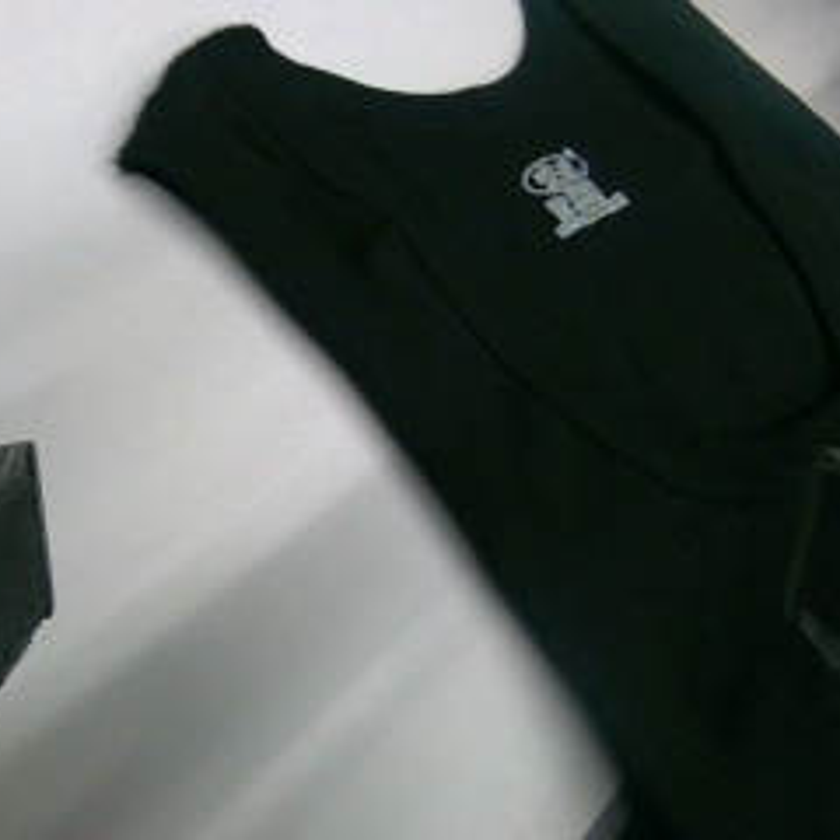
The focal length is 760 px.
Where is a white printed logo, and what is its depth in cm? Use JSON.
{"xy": [579, 204], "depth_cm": 20.2}
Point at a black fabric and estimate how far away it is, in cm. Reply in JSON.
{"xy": [610, 376], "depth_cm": 18.0}
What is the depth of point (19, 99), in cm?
16.6
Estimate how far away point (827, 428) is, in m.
0.192
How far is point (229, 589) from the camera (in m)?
0.138
